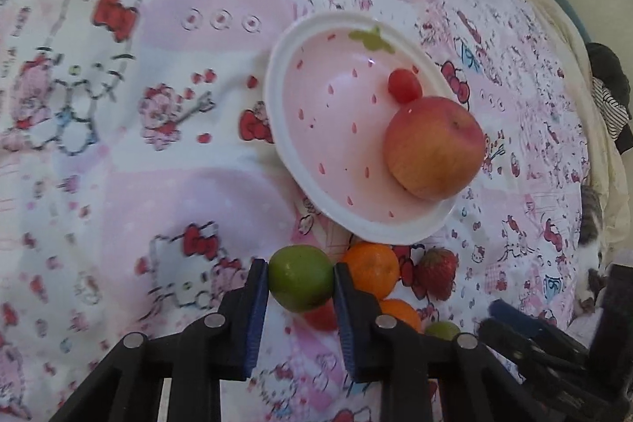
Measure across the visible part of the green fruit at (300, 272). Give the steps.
Physical size ≈ 3.0 cm
Edge pixels: (300, 244), (300, 312)
Apparent size = 312 − 244 = 68 px
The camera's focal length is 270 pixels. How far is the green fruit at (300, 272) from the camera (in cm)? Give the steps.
Distance from the camera = focal length × physical size ÷ apparent size = 270 × 3.0 ÷ 68 = 11.9 cm
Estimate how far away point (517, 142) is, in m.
0.28
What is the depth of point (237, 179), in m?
0.16
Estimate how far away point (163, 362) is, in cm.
6.2
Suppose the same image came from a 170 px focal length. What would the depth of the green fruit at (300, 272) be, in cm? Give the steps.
Distance from the camera = focal length × physical size ÷ apparent size = 170 × 3.0 ÷ 68 = 7.5 cm
